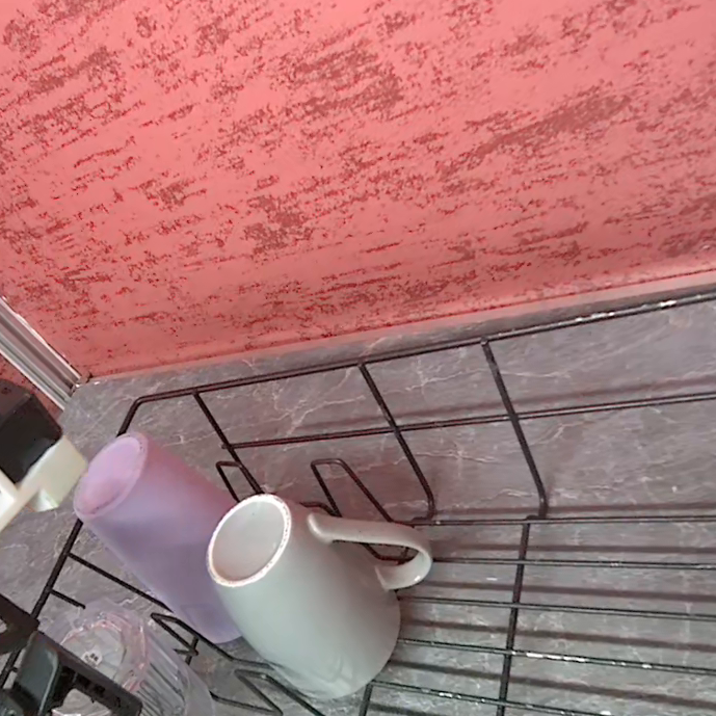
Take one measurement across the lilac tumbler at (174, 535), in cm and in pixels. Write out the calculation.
Actual span: about 7.3 cm
Endpoints: (137, 580), (217, 485)
Apparent span = sqrt((217 - 137)^2 + (580 - 485)^2) = 124 px
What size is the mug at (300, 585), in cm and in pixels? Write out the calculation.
Actual span: about 12.1 cm
Endpoints: (208, 544), (399, 630)
Apparent span = sqrt((399 - 208)^2 + (630 - 544)^2) = 209 px
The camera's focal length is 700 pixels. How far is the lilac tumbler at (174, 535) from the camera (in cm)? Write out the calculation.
Depth = focal length * actual span / apparent span = 700 * 7.3 / 124 = 41.2 cm
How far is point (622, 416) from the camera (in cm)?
44.2
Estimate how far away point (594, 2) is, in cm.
38.2
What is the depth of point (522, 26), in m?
0.403
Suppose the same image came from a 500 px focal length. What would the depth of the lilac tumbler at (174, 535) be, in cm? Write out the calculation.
Depth = focal length * actual span / apparent span = 500 * 7.3 / 124 = 29.4 cm
